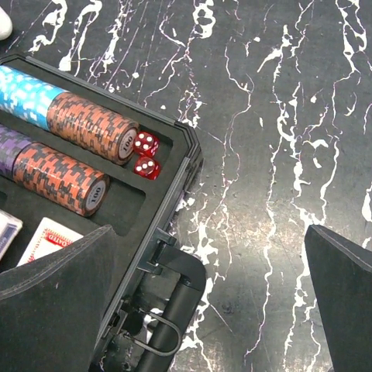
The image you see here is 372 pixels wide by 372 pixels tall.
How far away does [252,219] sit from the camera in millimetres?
319

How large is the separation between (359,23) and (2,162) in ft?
1.236

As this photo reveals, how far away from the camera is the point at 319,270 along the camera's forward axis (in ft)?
0.411

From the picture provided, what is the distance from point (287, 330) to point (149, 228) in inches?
6.11

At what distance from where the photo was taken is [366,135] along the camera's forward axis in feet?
1.056

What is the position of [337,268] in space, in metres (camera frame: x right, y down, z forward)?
(0.050, 0.027, 0.107)

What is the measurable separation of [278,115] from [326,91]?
5.7 centimetres

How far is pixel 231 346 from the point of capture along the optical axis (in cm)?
29.7

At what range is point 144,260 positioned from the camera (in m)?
0.273

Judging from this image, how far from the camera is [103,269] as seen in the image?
0.133 metres

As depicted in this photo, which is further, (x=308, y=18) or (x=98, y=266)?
(x=308, y=18)

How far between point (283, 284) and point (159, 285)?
11.6cm

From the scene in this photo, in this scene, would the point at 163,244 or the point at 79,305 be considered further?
the point at 163,244

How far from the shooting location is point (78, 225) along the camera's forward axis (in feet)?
0.924

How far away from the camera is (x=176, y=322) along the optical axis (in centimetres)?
28.8

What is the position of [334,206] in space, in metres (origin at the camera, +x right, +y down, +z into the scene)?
(0.143, 0.020, 0.312)

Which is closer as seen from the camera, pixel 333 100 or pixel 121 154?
pixel 121 154
